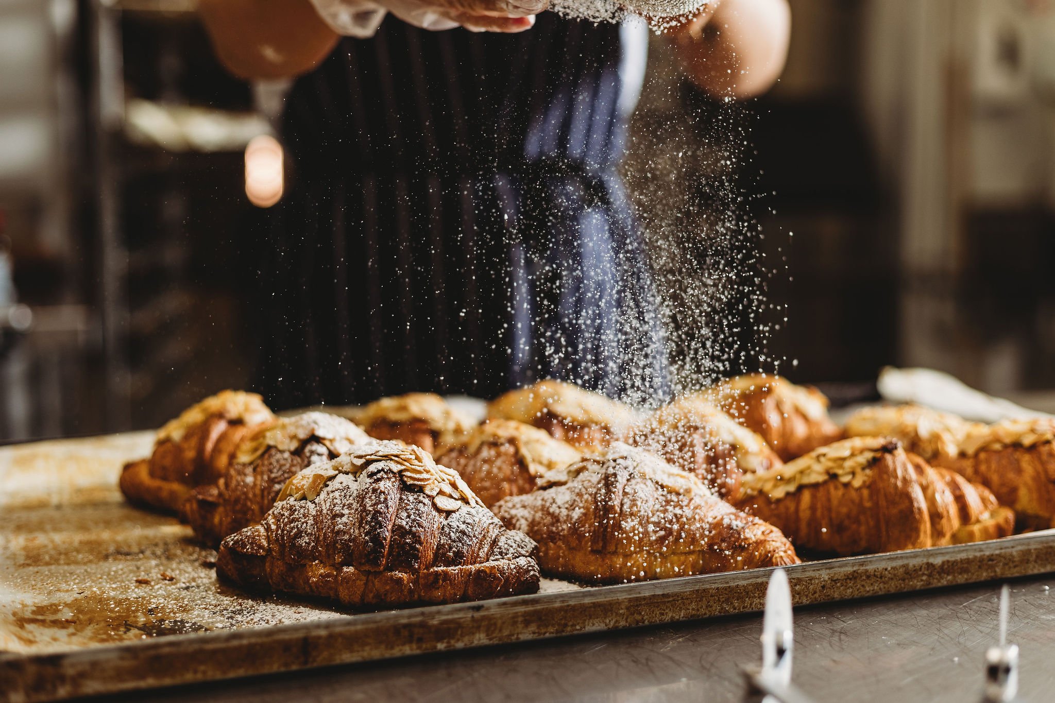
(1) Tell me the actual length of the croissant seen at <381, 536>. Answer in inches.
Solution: 5.7 inches.
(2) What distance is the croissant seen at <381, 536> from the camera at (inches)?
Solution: 25.8 inches.
